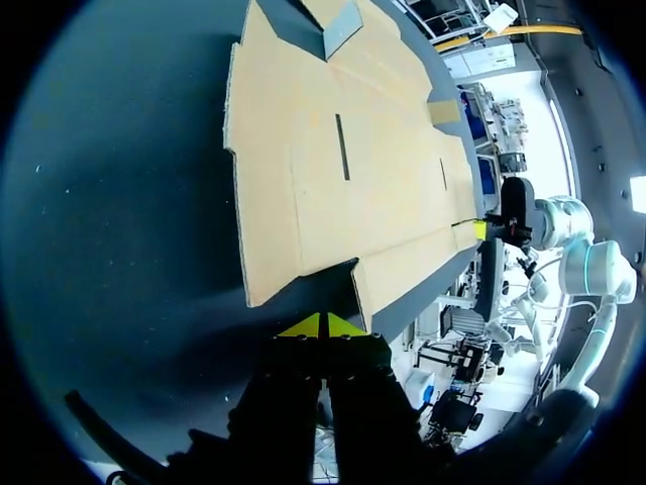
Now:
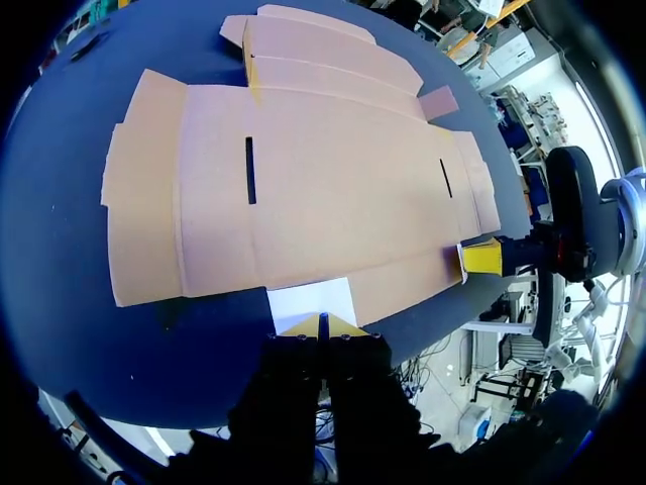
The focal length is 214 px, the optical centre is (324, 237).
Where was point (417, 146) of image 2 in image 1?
[429, 146]
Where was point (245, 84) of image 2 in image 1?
[325, 58]
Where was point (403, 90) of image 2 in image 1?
[419, 94]
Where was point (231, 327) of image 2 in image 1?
[332, 296]
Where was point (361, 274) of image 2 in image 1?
[408, 246]
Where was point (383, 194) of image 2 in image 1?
[415, 184]
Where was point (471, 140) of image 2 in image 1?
[460, 145]
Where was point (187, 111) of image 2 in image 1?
[278, 66]
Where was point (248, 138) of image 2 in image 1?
[337, 115]
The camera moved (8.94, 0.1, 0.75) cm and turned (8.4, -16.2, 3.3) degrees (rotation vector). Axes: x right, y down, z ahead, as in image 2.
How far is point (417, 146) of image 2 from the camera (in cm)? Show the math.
Same point in image 1: (429, 146)
Lens distortion: too large to triangulate
Depth ≈ 18.5 cm
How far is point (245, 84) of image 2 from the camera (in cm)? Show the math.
Same point in image 1: (325, 58)
Lens distortion: too large to triangulate
Depth ≈ 12.8 cm
